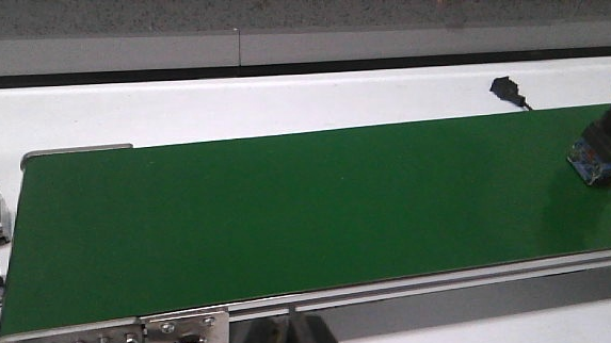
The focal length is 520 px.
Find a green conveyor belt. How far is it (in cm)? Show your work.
Pixel: (171, 228)
Opposite edges: (12, 247), (571, 167)
Size in the image = √((571 − 12)² + (247 − 167)²) = 565 px
Real size ≈ 40.8 cm
Depth = focal length × real size / size in the image = 520 × 40.8 / 565 = 37.6 cm
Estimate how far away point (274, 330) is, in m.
0.109
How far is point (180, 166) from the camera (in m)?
0.389
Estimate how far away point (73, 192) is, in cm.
36.6
